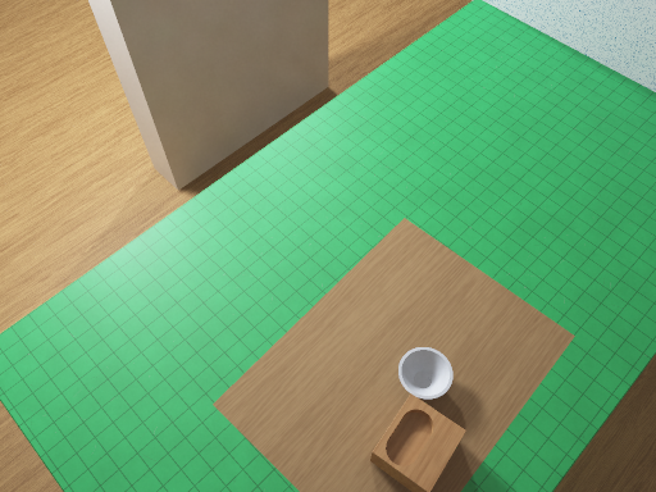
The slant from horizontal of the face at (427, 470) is 0 degrees.
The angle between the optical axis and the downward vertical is 33 degrees.
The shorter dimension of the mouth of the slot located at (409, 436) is 47 mm.
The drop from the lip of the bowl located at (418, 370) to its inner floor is 33 mm.
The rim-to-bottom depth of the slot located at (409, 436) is 15 mm.
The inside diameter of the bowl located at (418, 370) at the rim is 74 mm.
